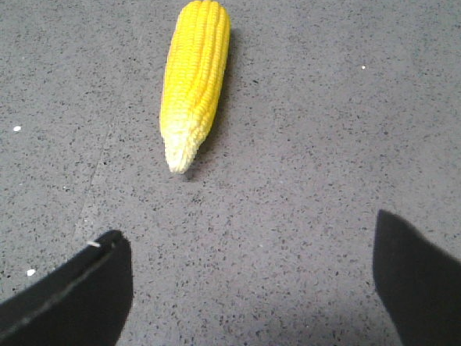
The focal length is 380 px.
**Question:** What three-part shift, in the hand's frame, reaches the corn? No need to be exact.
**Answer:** 46 mm to the left; 24 mm up; 216 mm forward

